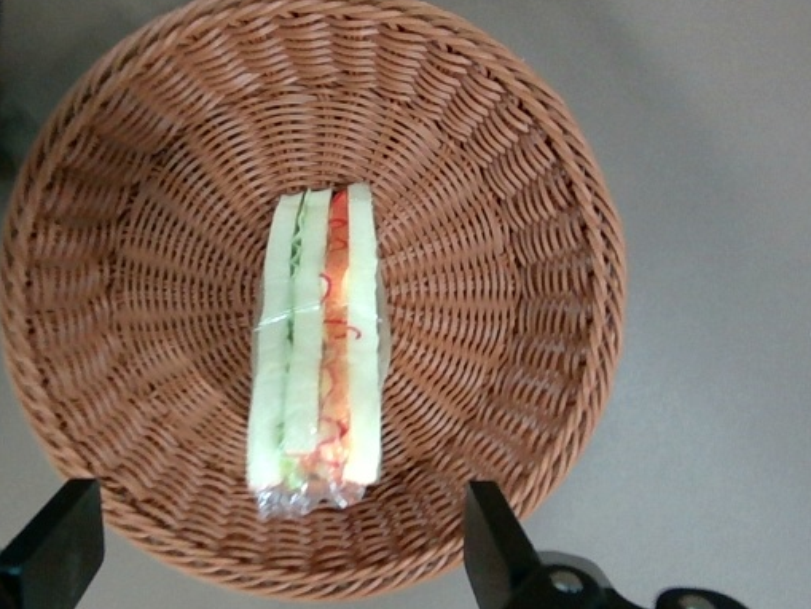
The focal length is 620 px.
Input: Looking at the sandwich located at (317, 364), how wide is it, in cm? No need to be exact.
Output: 5
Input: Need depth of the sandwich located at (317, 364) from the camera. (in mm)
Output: 245
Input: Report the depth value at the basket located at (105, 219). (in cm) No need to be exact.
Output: 32
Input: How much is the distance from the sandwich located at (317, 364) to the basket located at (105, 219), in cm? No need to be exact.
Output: 15
